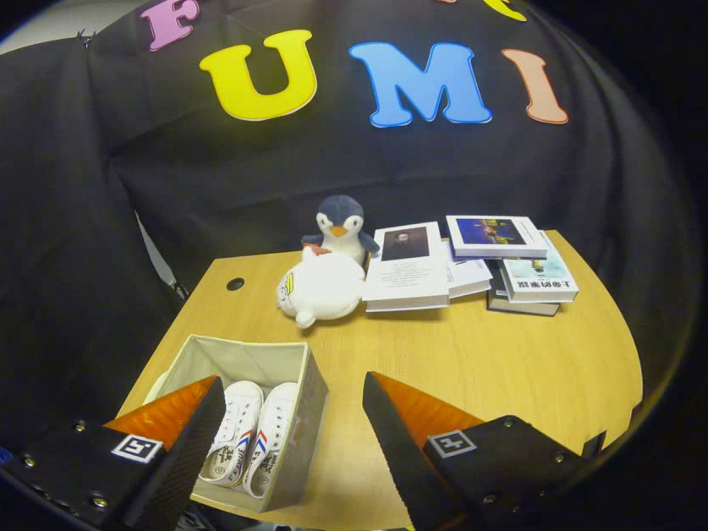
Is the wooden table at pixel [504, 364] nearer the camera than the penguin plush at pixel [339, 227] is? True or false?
True
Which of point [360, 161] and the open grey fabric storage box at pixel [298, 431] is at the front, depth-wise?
It's the open grey fabric storage box at pixel [298, 431].
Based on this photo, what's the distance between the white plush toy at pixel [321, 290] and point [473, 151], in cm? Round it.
62 cm
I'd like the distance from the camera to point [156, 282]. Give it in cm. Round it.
Around 89 cm.
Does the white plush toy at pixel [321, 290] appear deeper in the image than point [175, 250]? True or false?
False
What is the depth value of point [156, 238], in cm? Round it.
I'd estimate 88 cm.
